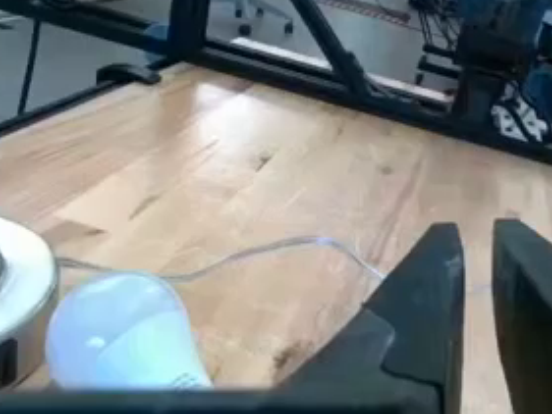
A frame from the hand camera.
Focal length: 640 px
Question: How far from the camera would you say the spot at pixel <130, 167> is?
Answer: 52.7 centimeters

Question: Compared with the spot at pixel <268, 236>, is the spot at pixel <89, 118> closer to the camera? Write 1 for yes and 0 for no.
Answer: 0

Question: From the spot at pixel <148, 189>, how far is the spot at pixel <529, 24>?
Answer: 41.4 centimeters

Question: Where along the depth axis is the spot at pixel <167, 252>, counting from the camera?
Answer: 42.9 centimeters

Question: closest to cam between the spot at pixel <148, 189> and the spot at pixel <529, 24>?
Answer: The spot at pixel <148, 189>

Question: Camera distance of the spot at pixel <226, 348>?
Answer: 35.4 centimeters

